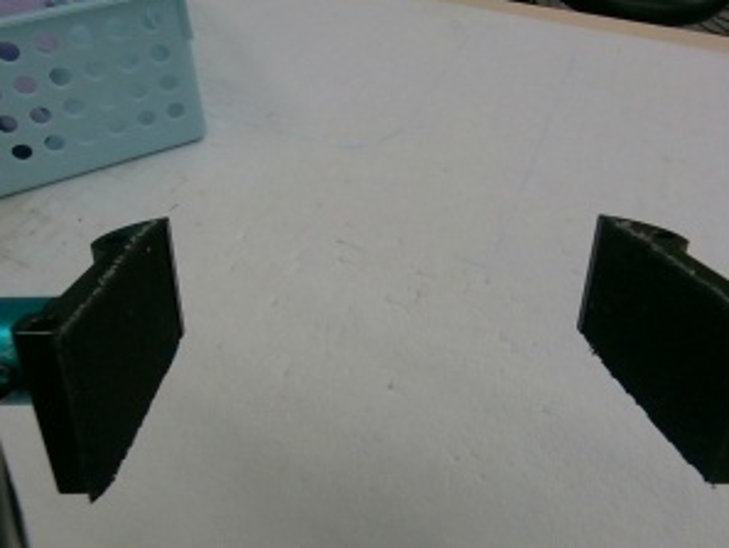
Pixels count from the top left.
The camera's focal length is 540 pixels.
Estimate the camera's range to the spot at pixel column 511, row 492.
=> 16.7 cm
By how much does the camera's distance to the spot at pixel column 219, row 94 exceed its distance to the spot at pixel column 101, row 514?
=> 16.3 cm
Camera distance of the spot at pixel column 445, row 153?
=> 28.3 cm
Range to the spot at pixel column 580, row 473?
=> 17.1 cm
From where this photo was taken, how far away is the spot at pixel column 180, row 389?
=> 18.9 cm
Quick one: depth of the spot at pixel column 148, row 195?
=> 25.9 cm
